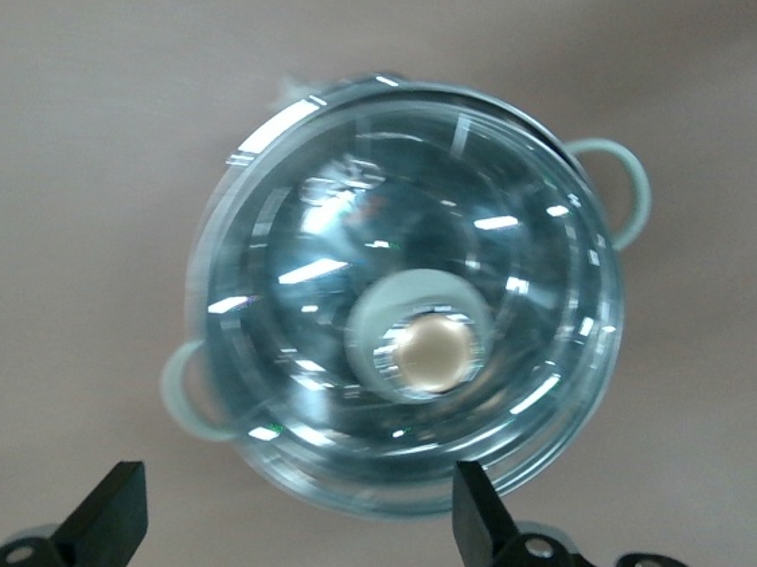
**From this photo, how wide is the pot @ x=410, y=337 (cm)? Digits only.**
26.9

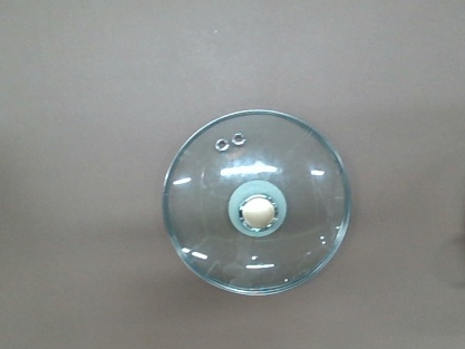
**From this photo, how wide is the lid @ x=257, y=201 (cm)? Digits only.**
23.7

